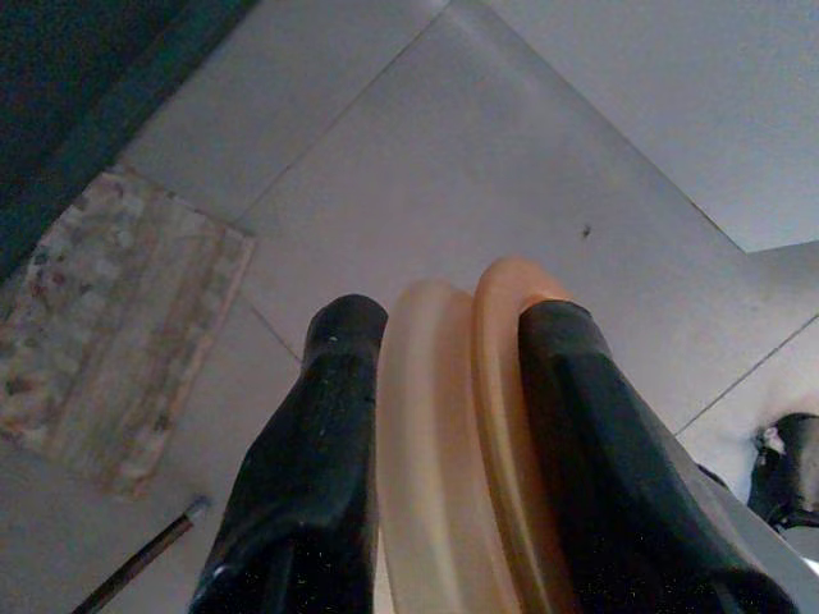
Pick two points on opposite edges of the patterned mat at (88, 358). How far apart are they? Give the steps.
Physical size ~ 41.7 cm
Edge pixels: (45, 455), (164, 189)
Size in the image = sqrt((164 - 45)**2 + (455 - 189)**2) = 291 px
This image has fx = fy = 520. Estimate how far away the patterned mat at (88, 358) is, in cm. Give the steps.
Depth = focal length * physical size / size in the image = 520 * 41.7 / 291 = 74.5 cm
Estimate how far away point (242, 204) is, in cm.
70.5
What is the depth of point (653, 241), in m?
0.62
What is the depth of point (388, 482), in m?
0.06
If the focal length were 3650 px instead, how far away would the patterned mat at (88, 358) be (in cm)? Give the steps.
Depth = focal length * physical size / size in the image = 3650 * 41.7 / 291 = 523.0 cm
